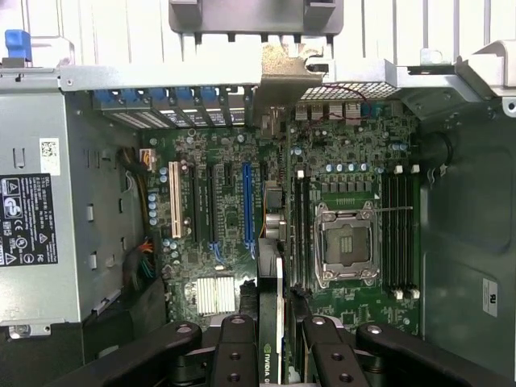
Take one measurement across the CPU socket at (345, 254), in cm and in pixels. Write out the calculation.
Physical span ≈ 8.2 cm
Edge pixels: (344, 210), (347, 279)
Apparent span = √((347 - 344)² + (279 - 210)²) = 69 px
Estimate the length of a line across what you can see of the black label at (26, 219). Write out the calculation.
Physical span ≈ 6.3 cm
Edge pixels: (23, 175), (29, 264)
Apparent span = √((29 - 23)² + (264 - 175)²) = 89 px
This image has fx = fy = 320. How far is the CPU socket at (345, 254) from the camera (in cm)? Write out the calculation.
Depth = focal length × physical span / apparent span = 320 × 8.2 / 69 = 38.0 cm
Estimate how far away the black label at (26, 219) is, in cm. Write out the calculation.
Depth = focal length × physical span / apparent span = 320 × 6.3 / 89 = 22.7 cm
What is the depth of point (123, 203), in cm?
31.6
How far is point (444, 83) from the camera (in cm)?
23.8
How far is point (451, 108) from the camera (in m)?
0.27
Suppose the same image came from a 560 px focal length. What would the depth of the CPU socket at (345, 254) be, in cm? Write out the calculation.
Depth = focal length × physical span / apparent span = 560 × 8.2 / 69 = 66.6 cm
